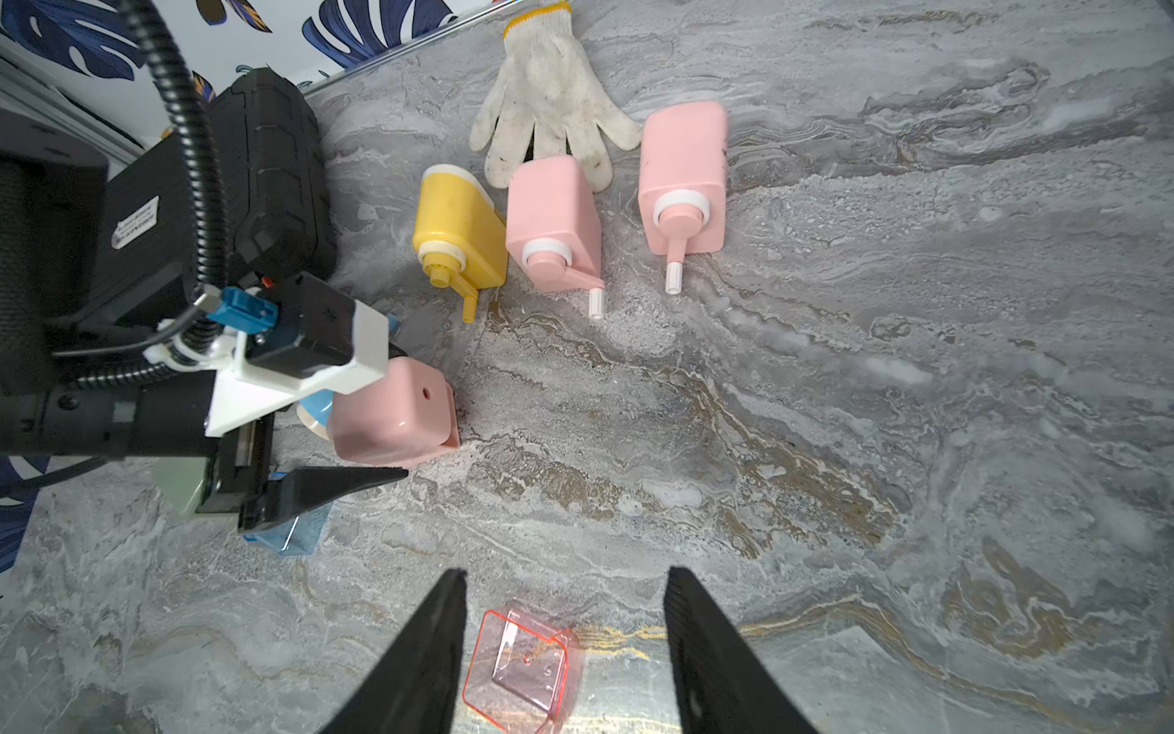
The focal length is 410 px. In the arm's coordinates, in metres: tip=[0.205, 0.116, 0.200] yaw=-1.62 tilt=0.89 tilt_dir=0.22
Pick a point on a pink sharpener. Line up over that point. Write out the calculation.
Pink sharpener: pixel (393, 414)
Going straight down, the gripper lands at: (664, 557)
Error right in the image ≈ -0.160 m
Error up in the image ≈ 0.079 m
Image right, in the arm's axes = (cos(yaw), sin(yaw)) = (cos(-1.62), sin(-1.62)) = (-0.049, -0.999)
Image up, in the arm's axes = (-sin(yaw), cos(yaw)) = (0.999, -0.049)
Move = error right · image right + error up · image up = -0.160 · (-0.049, -0.999) + 0.079 · (0.999, -0.049) = (0.087, 0.156) m
New position = tip + move = (0.205, 0.116) + (0.087, 0.156) = (0.292, 0.272) m
Length of the move = √(0.087² + 0.156²) = 0.179 m
Already lined up (within 0.02 m)? 0.179 ≥ 0.02, so no
